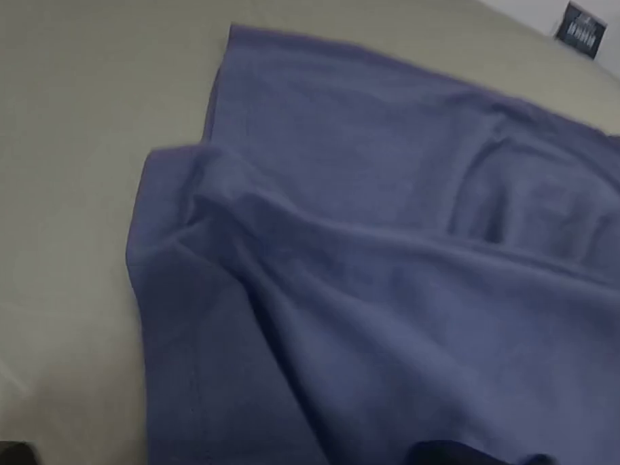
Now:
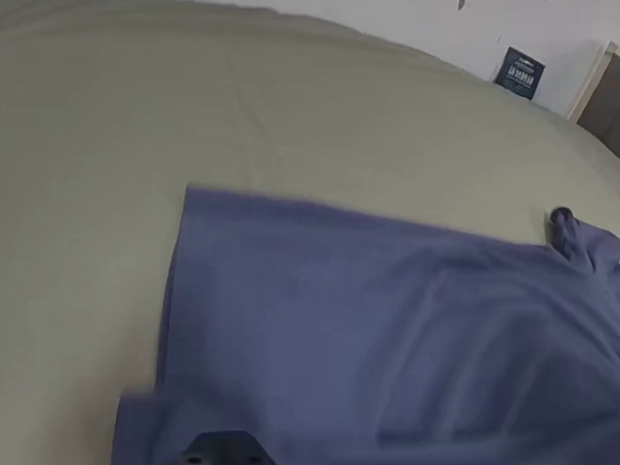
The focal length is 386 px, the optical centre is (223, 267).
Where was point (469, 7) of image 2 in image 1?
out of view
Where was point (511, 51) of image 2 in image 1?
[570, 6]
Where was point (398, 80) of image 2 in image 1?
[460, 13]
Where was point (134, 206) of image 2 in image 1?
[146, 93]
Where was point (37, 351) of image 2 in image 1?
out of view
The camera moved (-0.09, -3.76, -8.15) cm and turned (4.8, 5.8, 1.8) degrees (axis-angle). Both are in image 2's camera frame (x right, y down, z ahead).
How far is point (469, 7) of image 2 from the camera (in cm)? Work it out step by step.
Match in image 1: out of view, so can't triangulate
Depth by eye ≈ 76.7 cm
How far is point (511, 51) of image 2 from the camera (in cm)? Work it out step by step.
Match in image 1: (570, 6)
Lens distortion: too large to triangulate
Depth by eye ≈ 83.1 cm
